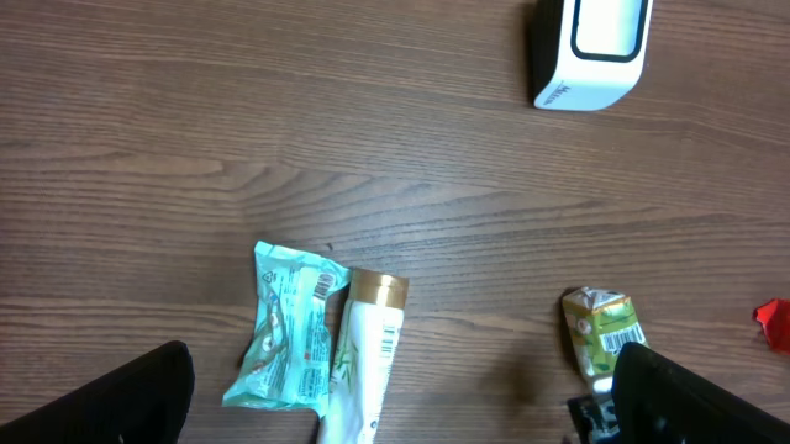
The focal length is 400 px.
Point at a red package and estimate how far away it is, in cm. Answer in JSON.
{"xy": [772, 315], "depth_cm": 43.8}
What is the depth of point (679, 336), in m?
0.416
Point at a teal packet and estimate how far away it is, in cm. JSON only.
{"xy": [280, 382], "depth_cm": 8.1}
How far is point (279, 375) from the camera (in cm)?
7.9
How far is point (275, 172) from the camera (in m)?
0.352
